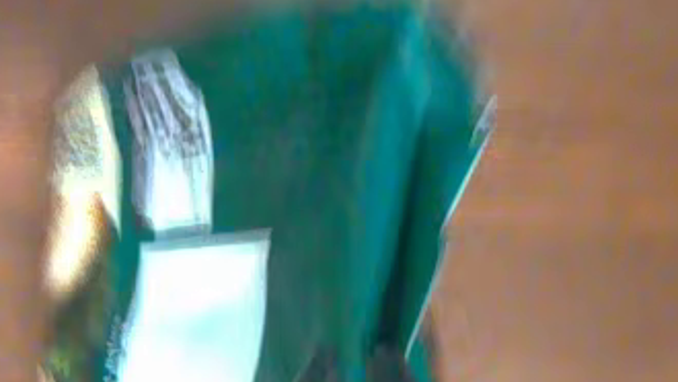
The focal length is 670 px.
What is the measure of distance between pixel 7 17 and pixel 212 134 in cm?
10.9

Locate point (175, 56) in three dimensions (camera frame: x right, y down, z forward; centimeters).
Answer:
(-7.3, -6.1, 29.8)

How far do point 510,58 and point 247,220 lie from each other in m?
0.149

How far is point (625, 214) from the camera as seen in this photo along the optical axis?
30.9 cm

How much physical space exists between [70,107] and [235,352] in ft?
0.417

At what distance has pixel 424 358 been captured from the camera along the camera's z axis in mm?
286

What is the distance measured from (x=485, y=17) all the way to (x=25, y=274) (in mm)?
237

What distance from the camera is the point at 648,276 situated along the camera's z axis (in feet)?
0.997

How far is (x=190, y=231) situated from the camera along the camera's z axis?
284mm

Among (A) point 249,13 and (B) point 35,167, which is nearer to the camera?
(B) point 35,167

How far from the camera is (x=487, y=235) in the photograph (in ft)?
0.985

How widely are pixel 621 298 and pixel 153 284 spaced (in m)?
0.204

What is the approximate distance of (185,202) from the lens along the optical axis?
28.6cm

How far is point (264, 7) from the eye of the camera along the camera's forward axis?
1.022ft

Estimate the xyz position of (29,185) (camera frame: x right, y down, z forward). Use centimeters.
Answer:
(-12.9, -0.3, 28.4)

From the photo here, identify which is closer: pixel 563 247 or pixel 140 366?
pixel 140 366

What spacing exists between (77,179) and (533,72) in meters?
0.215

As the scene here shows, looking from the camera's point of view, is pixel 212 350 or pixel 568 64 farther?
pixel 568 64

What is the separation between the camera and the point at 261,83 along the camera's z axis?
0.296 m

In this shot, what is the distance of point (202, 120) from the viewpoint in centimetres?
29.2

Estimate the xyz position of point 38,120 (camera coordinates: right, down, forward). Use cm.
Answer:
(-13.0, -3.1, 29.0)
